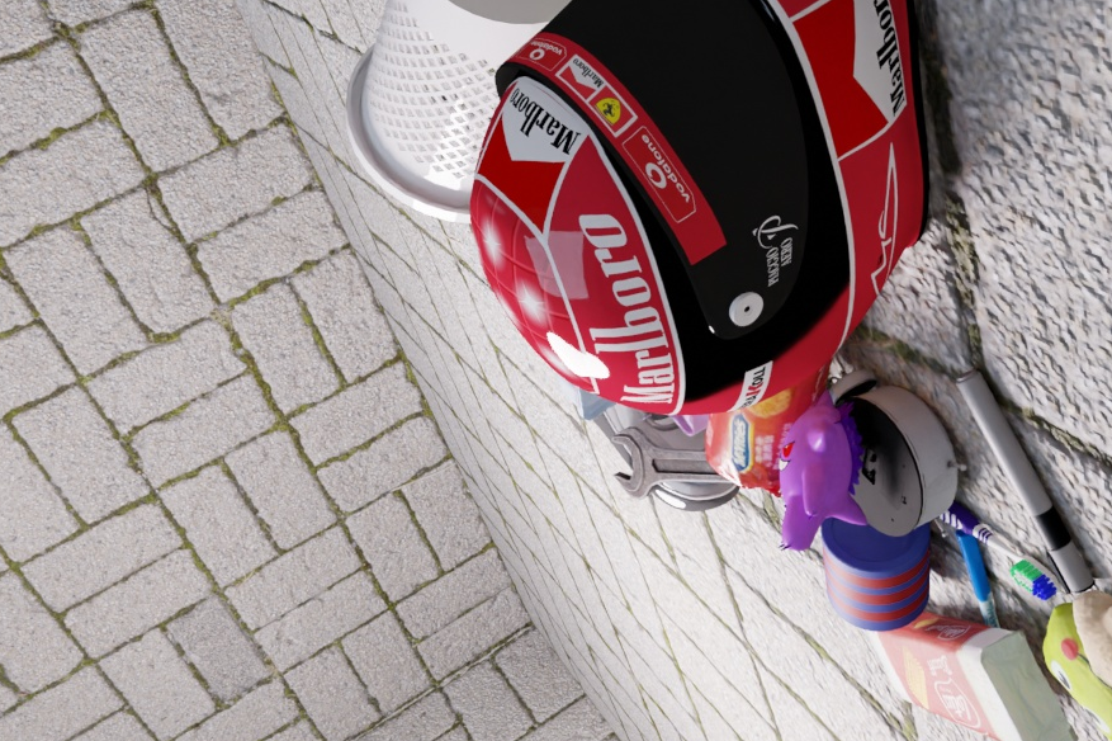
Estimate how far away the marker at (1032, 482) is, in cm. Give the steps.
Opposite edges: (966, 372), (1085, 590)
True span across the view ~ 14.2 cm
Apparent span = sqrt((1085 - 966)**2 + (590 - 372)**2) = 248 px
Focal length ~ 1160 px
Distance from the camera = focal length * true span / apparent span = 1160 * 14.2 / 248 = 66.4 cm
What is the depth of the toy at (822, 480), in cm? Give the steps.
Opposite edges: (809, 408), (811, 545)
True span across the view ~ 8.7 cm
Apparent span = sqrt((811 - 809)**2 + (545 - 408)**2) = 137 px
Distance from the camera = focal length * true span / apparent span = 1160 * 8.7 / 137 = 73.7 cm
